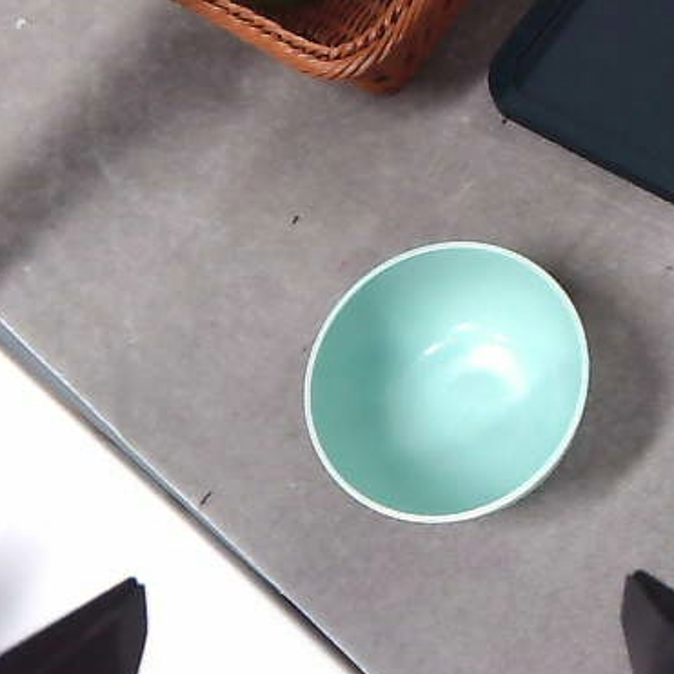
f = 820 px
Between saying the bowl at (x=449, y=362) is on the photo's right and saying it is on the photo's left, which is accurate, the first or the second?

The first.

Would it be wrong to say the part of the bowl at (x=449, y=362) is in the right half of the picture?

No.

